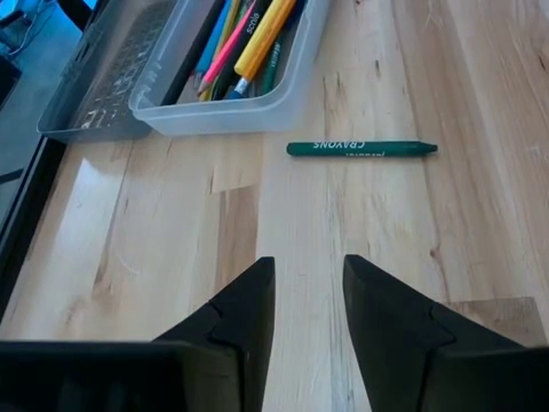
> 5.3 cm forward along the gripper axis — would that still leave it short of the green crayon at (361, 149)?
yes
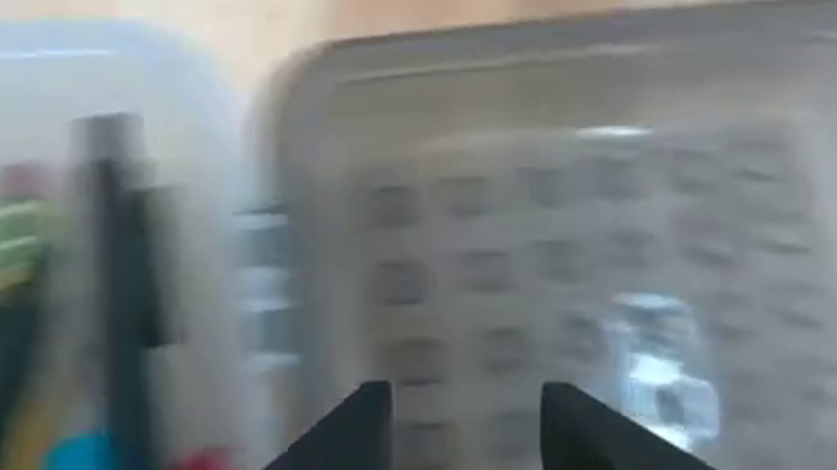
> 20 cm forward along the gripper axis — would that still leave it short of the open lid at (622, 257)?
no
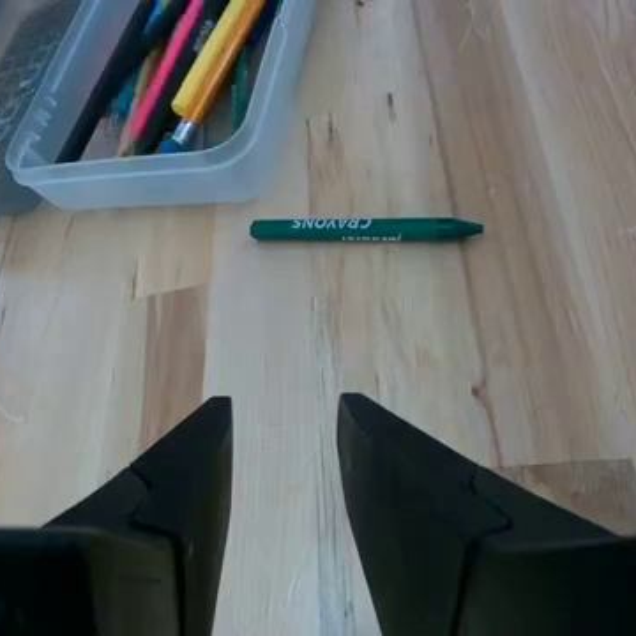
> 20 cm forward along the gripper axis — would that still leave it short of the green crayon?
no
